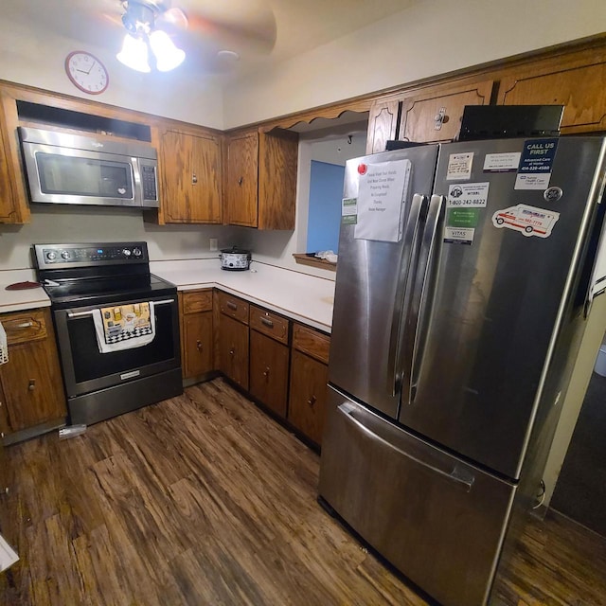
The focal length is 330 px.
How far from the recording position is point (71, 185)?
2.18 meters

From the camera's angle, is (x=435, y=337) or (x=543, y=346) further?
(x=435, y=337)

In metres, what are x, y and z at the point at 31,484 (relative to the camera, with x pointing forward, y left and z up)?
(1.77, 1.45, -0.97)

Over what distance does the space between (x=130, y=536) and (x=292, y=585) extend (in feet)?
2.55

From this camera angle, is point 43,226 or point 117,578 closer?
point 117,578

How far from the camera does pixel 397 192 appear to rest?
1.17 m

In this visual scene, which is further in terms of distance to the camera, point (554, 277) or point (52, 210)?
point (52, 210)

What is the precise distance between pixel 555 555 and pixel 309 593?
1.19 meters

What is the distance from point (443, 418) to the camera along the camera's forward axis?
115 centimetres

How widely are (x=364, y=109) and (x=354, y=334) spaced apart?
1.28 metres

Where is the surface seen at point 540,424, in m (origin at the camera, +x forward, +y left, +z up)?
(1.11, -0.80, -0.41)

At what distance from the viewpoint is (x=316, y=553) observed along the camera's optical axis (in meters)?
1.51

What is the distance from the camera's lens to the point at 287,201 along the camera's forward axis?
9.13 ft

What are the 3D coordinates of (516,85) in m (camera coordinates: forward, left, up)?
(1.31, -0.85, 0.86)

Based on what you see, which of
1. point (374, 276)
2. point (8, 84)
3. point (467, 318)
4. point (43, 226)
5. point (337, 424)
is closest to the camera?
point (467, 318)

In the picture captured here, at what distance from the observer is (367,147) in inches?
71.0

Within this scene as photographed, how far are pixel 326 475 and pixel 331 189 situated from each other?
270cm

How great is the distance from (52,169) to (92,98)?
0.58 m

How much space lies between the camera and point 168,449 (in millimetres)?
2094

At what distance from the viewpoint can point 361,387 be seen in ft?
4.61

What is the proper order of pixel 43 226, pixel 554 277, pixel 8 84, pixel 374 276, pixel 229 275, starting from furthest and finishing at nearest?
pixel 229 275 > pixel 43 226 > pixel 8 84 > pixel 374 276 > pixel 554 277

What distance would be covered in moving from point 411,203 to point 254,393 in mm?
1889

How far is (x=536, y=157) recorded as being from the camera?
35.0 inches
